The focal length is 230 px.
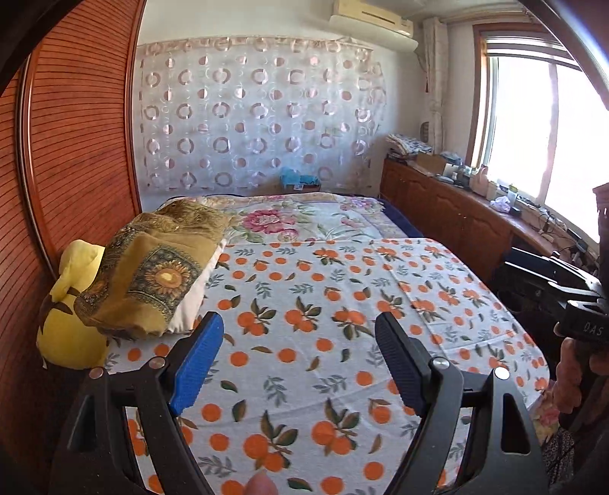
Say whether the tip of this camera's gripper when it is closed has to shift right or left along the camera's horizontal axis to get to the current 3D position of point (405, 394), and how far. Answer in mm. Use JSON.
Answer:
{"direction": "right", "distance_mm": 41}

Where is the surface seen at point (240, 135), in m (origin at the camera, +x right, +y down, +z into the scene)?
(-0.494, -1.025, 1.771)

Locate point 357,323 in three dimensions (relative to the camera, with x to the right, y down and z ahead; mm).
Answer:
(80, 91, 306)

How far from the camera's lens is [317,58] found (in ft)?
4.894

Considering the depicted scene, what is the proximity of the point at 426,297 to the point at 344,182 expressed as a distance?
6.538 feet

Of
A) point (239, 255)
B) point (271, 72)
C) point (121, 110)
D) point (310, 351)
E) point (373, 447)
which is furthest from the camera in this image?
point (271, 72)

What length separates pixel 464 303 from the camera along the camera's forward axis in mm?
346

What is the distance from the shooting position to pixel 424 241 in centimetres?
53.1

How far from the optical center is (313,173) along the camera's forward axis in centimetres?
208.7

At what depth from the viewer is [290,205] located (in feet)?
4.398

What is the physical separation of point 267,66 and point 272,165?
3.006 feet

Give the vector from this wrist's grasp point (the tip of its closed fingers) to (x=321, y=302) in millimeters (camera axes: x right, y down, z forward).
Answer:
(33, 32, 204)

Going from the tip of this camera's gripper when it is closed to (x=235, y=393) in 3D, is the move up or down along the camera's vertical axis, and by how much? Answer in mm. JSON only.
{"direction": "down", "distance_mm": 108}

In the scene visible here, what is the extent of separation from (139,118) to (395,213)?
2207 millimetres

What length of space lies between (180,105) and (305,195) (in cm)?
135.2

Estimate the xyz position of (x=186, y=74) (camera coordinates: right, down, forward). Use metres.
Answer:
(-0.933, -1.510, 1.349)

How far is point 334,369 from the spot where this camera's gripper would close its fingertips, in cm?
15.2

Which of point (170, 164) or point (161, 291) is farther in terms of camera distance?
point (170, 164)

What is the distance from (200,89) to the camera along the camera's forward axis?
57.39 inches

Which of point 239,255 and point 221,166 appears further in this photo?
point 221,166

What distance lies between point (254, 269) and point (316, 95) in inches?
76.68

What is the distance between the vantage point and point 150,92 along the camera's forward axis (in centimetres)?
133.6

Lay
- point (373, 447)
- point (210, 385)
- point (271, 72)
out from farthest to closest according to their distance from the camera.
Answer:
point (271, 72) → point (210, 385) → point (373, 447)

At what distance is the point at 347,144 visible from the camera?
1977 mm

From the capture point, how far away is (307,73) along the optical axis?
1.569m

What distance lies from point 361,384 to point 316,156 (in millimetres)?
2075

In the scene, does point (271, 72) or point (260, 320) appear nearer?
point (260, 320)
